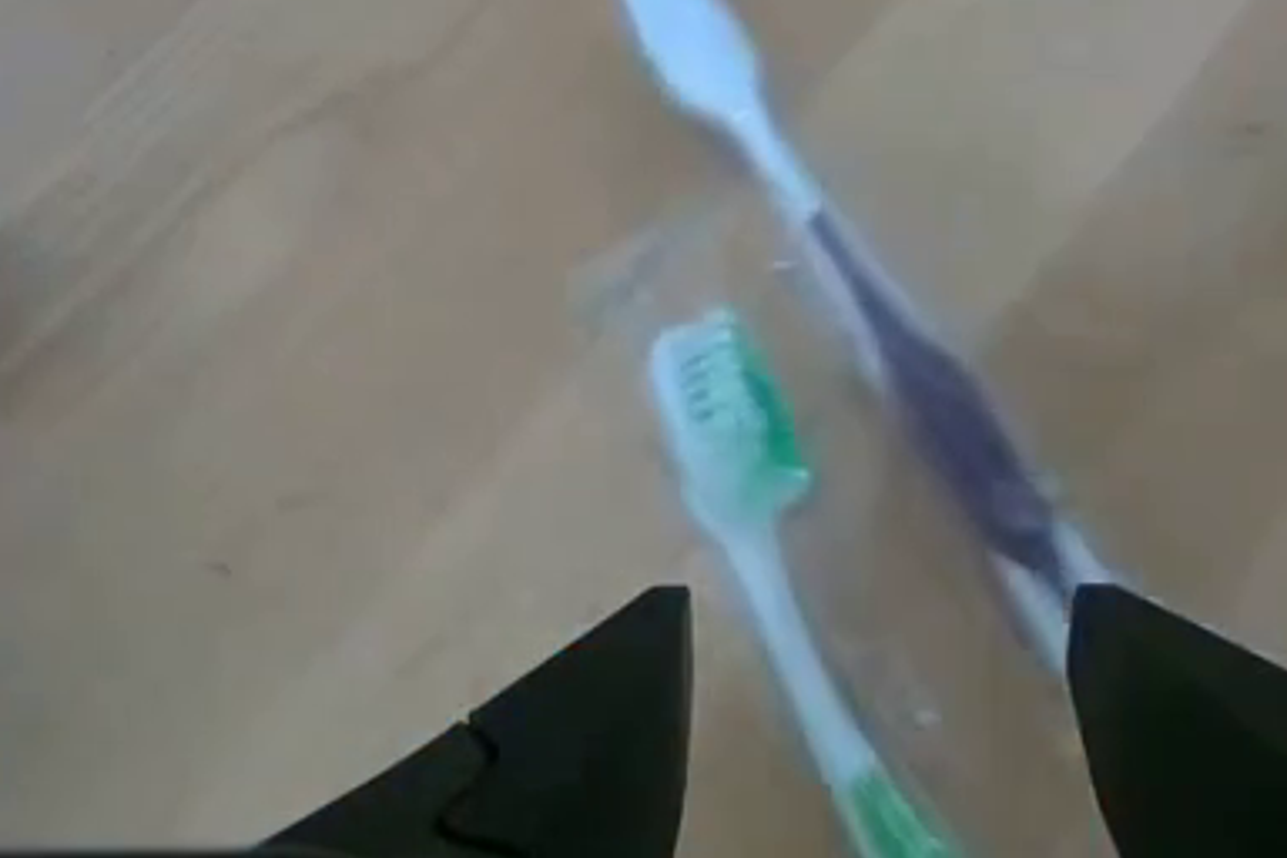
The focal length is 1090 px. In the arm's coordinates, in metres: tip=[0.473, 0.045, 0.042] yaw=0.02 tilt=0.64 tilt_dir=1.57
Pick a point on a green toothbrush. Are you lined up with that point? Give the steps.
Green toothbrush: at (769, 598)
Spot straight below the gripper: (847, 658)
Offset right in the picture: about -0.011 m
Offset up in the picture: about 0.008 m
Picture right, in the arm's axes = (cos(yaw), sin(yaw)) = (cos(0.02), sin(0.02)) = (1.000, 0.020)
Picture up, in the arm's axes = (-sin(yaw), cos(yaw)) = (-0.020, 1.000)
Move = offset right * picture right + offset up * picture up = -0.011 * (1.000, 0.020) + 0.008 * (-0.020, 1.000) = (-0.011, 0.008) m
Goal = tip + move = (0.473, 0.045) + (-0.011, 0.008) = (0.462, 0.053) m
Length of the move = sqrt((-0.011)^2 + 0.008^2) = 0.014 m
Lined up (within 0.02 m)? 0.014 < 0.02, so yes
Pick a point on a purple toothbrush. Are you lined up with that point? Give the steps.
Purple toothbrush: at (852, 323)
Spot straight below the gripper: (847, 658)
Offset right in the picture: about 0.001 m
Offset up in the picture: about 0.044 m
Picture right, in the arm's axes = (cos(yaw), sin(yaw)) = (cos(0.02), sin(0.02)) = (1.000, 0.020)
Picture up, in the arm's axes = (-sin(yaw), cos(yaw)) = (-0.020, 1.000)
Move = offset right * picture right + offset up * picture up = 0.001 * (1.000, 0.020) + 0.044 * (-0.020, 1.000) = (0.000, 0.044) m
Goal = tip + move = (0.473, 0.045) + (0.000, 0.044) = (0.473, 0.089) m
Length of the move = sqrt(0.000^2 + 0.044^2) = 0.044 m
Lined up (within 0.02 m)? 0.044 >= 0.02, so no
